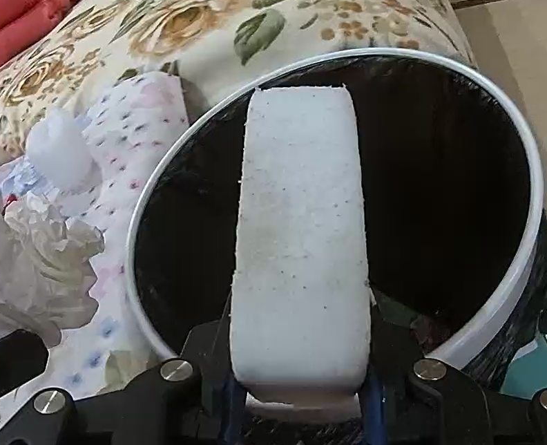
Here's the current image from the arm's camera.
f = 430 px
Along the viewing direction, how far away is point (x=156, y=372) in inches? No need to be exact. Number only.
3
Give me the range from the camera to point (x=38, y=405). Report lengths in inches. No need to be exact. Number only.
3
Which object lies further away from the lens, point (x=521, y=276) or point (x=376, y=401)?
point (x=521, y=276)
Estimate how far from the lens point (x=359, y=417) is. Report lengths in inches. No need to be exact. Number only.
5
